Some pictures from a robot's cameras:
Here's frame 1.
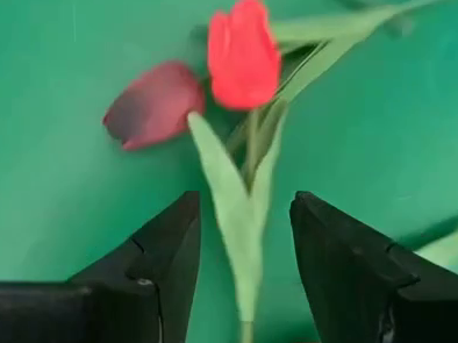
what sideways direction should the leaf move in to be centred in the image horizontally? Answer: left
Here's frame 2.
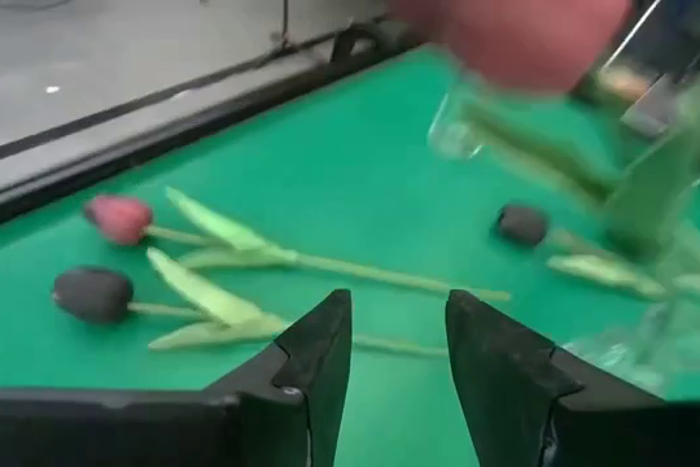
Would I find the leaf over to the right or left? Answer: left
